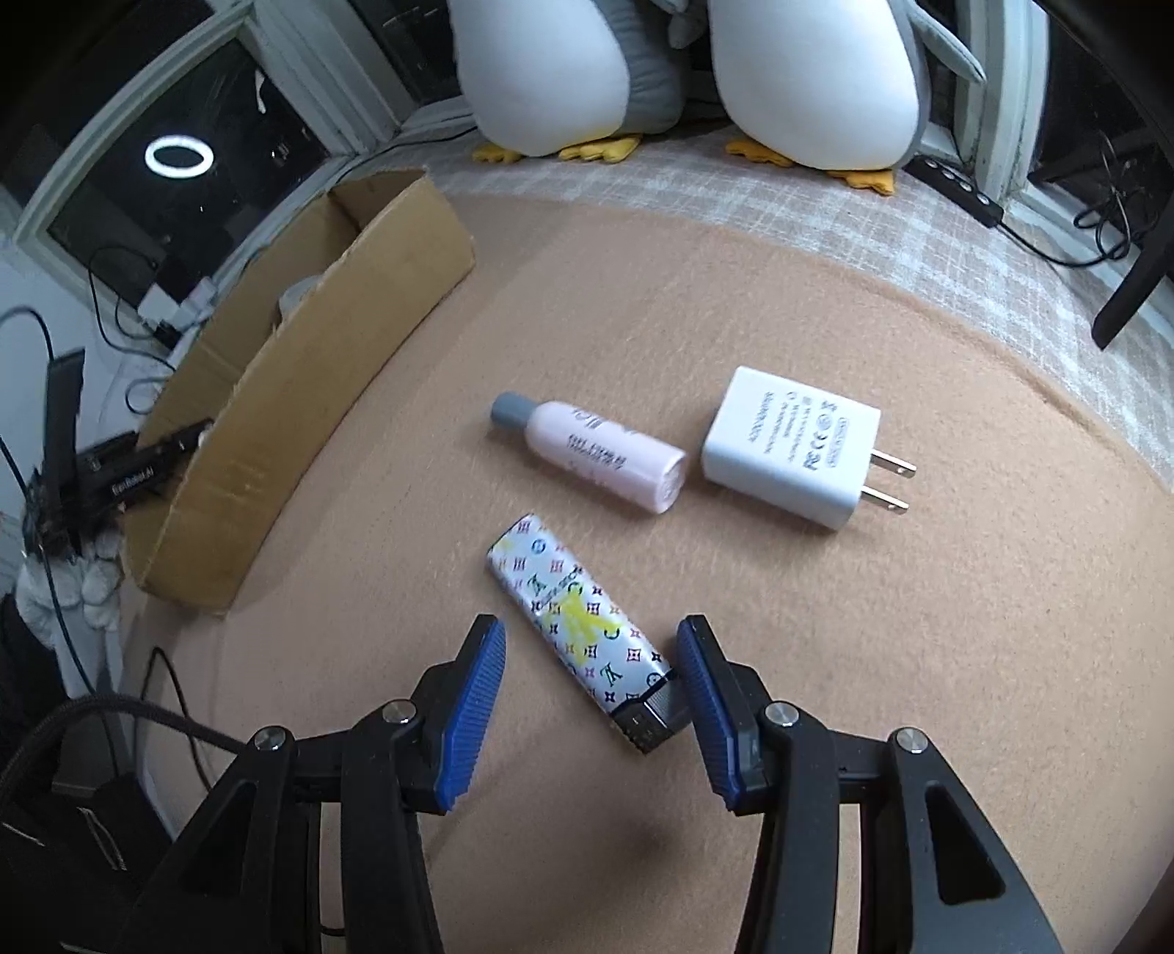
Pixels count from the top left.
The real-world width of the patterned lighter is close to 0.9 inches.
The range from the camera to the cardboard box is 6.5 inches.
